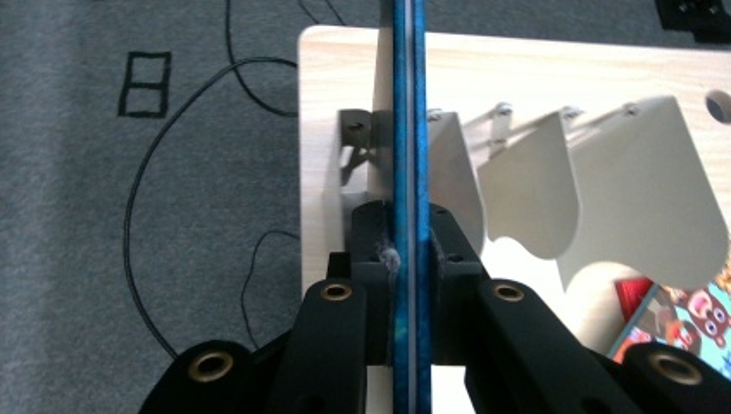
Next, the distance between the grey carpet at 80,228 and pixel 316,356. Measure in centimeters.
110.8
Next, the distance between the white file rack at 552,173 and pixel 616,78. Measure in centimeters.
30.7
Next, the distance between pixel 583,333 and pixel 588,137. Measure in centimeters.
20.5
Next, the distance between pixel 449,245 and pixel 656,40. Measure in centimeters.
180.5
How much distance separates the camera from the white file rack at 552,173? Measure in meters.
0.271
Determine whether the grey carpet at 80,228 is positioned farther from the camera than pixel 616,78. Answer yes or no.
yes
